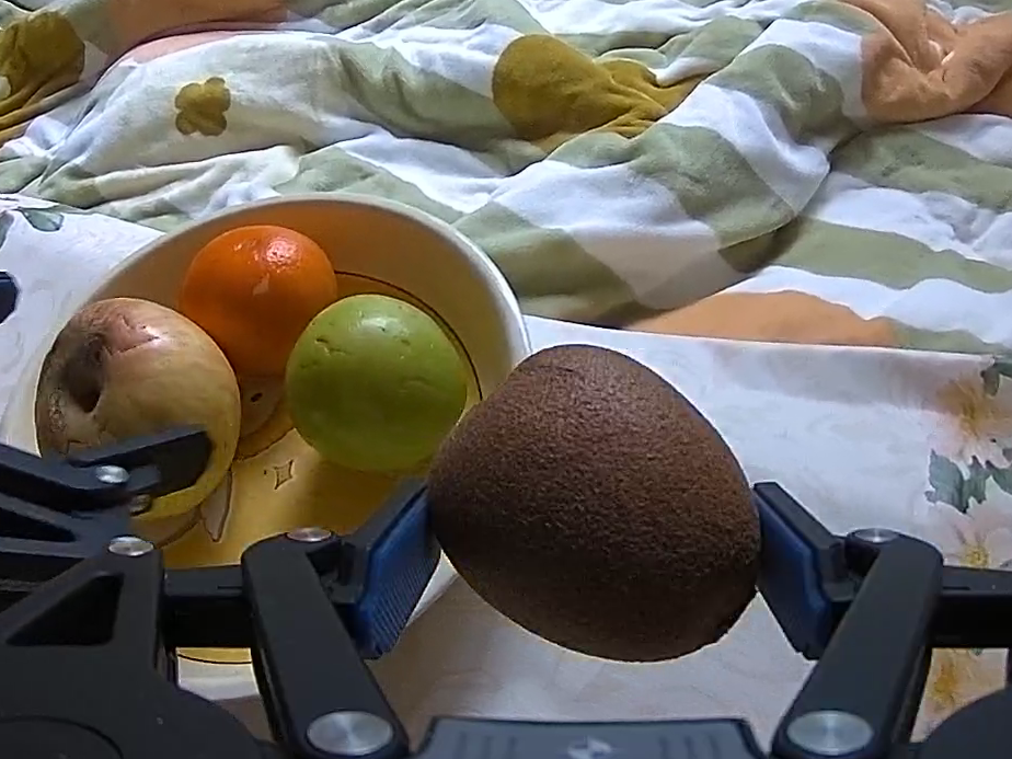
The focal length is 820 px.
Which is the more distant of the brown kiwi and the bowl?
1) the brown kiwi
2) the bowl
2)
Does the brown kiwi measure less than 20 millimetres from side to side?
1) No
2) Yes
1)
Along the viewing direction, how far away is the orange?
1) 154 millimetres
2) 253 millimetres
2)
